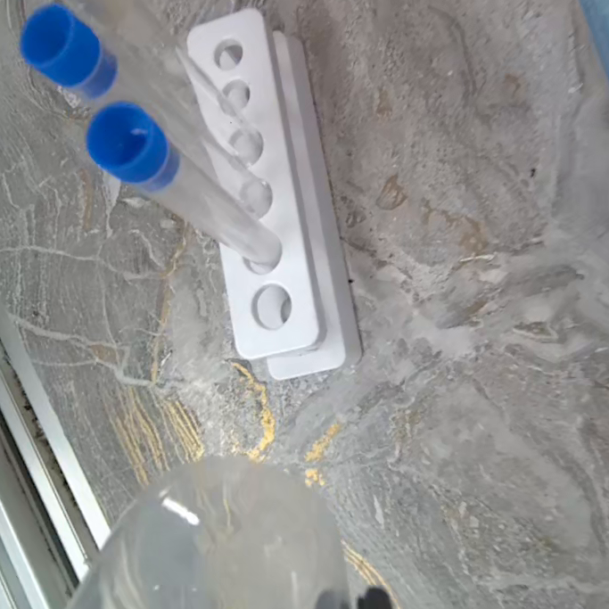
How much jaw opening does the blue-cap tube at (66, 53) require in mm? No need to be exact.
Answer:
15
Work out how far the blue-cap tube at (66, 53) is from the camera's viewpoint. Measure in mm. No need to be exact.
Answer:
141
